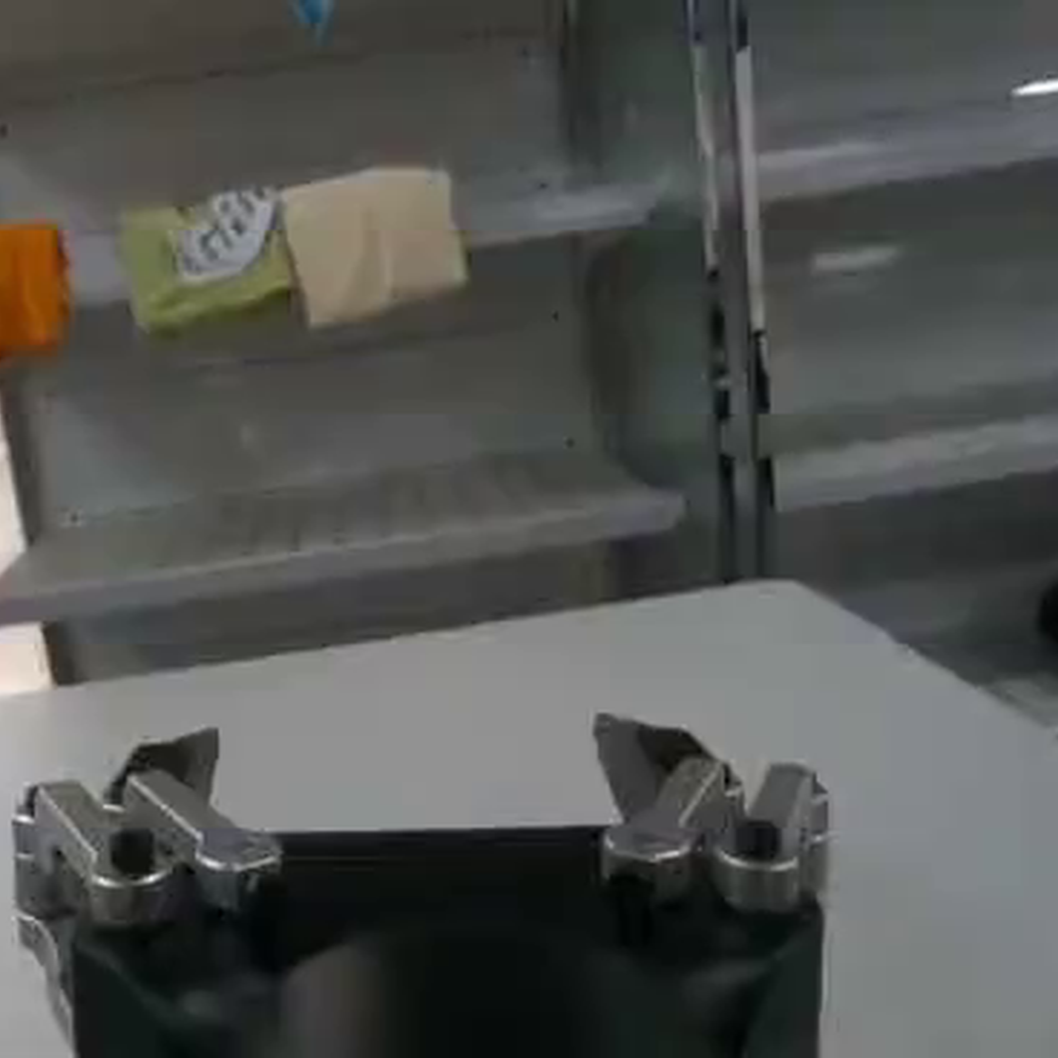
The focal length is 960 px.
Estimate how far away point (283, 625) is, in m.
1.544
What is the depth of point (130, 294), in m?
1.084
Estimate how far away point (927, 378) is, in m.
1.509
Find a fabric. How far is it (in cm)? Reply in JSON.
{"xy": [369, 222], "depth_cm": 108.2}
